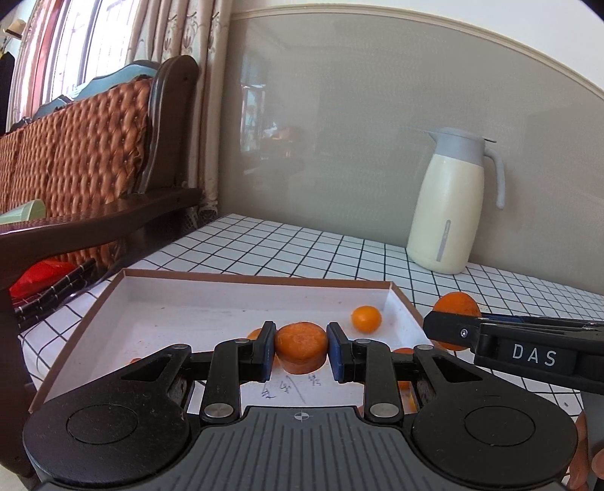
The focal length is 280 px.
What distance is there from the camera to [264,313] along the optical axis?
324 millimetres

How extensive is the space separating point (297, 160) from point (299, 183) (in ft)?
0.179

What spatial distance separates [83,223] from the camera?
1.097 feet

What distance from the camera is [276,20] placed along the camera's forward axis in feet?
1.668

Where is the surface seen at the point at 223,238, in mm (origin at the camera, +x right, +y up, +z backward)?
(-154, 46, -538)

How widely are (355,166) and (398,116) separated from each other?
15.3 centimetres

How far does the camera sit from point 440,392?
0.209ft

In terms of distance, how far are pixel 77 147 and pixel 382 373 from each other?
886 millimetres

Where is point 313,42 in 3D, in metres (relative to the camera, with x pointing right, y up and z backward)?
(0.027, 0.511, -0.514)

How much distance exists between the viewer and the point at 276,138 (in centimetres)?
62.6

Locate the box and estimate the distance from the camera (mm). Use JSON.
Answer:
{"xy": [234, 278], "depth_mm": 313}

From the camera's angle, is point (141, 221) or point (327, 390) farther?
point (141, 221)

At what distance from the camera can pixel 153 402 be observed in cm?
5.8

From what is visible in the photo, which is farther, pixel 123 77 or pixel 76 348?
pixel 123 77

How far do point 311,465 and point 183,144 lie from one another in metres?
0.722

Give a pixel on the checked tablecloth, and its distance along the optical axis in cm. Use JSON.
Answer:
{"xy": [327, 248], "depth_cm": 54.3}

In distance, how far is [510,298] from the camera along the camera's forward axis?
424mm

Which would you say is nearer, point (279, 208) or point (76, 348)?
point (76, 348)

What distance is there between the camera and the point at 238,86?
599 millimetres
